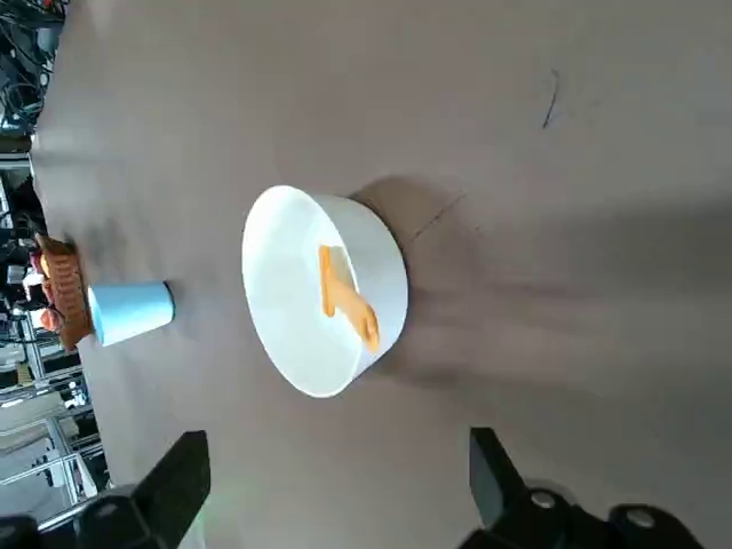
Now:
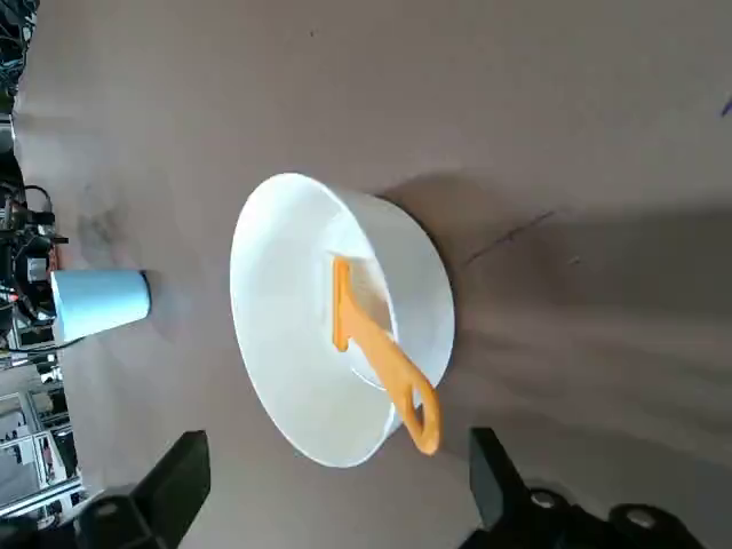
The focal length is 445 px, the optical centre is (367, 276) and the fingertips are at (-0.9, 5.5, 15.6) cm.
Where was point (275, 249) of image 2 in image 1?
[275, 246]
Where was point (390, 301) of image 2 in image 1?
[352, 268]
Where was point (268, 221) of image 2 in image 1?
[268, 224]
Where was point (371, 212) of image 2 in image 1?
[338, 207]
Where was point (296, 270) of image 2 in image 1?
[293, 261]
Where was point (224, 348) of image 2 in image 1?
[241, 338]
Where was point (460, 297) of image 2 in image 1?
[410, 268]
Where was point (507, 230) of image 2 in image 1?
[436, 212]
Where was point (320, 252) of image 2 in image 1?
[310, 245]
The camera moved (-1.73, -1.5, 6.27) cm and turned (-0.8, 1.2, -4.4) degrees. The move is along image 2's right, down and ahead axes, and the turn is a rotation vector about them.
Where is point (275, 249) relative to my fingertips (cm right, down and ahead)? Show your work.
In image 1: (275, 246)
Lens distortion: small
Corrected for the turn = (275, 246) rotated by (0.8, -1.2, 4.4) degrees = (268, 232)
Disparity in y = 232 - 249 = -17 px
Pixels from centre = 232 - 276 = -44 px
Depth = (focal length · move down - pixels from centre · move ahead) / disparity = (445 · (-1.5) - (-44) · 6.27) / (-17) = (-667.5 - (-275.88)) / (-17) = -391.62 / (-17) = 23.0 cm
Right of the camera = (x - centre x) · depth / focal length = (275 - 367) · 23.0 / 445 = -4.8 cm
Down from the camera = (y - centre y) · depth / focal length = (249 - 276) · 23.0 / 445 = -1.4 cm
From the fingertips = (right, down, depth) - fingertips = (-4.8, -1.4, 23.0) - (-0.9, 5.5, 15.6) = (-3.9, -6.9, 7.4) cm
Between the fingers? no
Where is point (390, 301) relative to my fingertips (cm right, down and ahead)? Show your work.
In image 1: (352, 268)
Lens distortion: small
Corrected for the turn = (352, 268) rotated by (0.8, -1.2, 4.4) degrees = (344, 260)
Disparity in x = 344 - 390 = -46 px
Pixels from centre = 344 - 367 = -23 px
Depth = (focal length · move right - pixels from centre · move ahead) / disparity = (445 · (-1.73) - (-23) · 6.27) / (-46) = (-769.85 - (-144.21)) / (-46) = -625.64 / (-46) = 13.6 cm
Right of the camera = (x - centre x) · depth / focal length = (390 - 367) · 13.6 / 445 = 0.7 cm
Down from the camera = (y - centre y) · depth / focal length = (301 - 276) · 13.6 / 445 = 0.8 cm
From the fingertips = (right, down, depth) - fingertips = (0.7, 0.8, 13.6) - (-0.9, 5.5, 15.6) = (1.6, -4.7, -2.0) cm
Between the fingers? no
